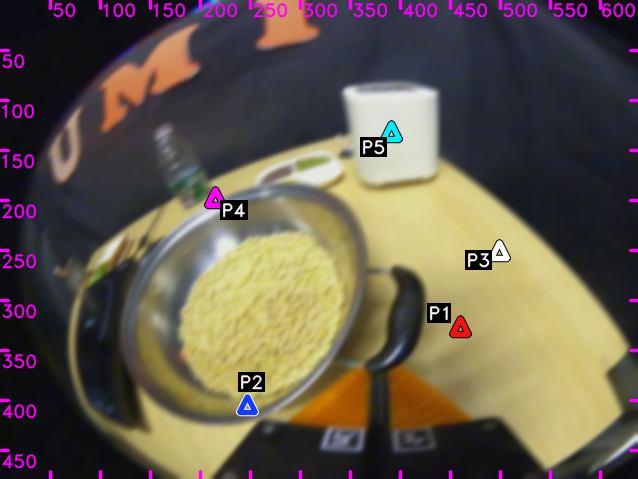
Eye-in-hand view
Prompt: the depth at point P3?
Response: 7.6 inches

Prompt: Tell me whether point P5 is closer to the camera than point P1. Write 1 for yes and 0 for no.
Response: 0

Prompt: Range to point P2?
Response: 5.3 inches

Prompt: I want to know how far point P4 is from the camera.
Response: 15.1 inches

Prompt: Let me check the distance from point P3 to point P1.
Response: 4.1 inches

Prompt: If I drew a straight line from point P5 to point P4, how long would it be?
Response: 11.5 inches

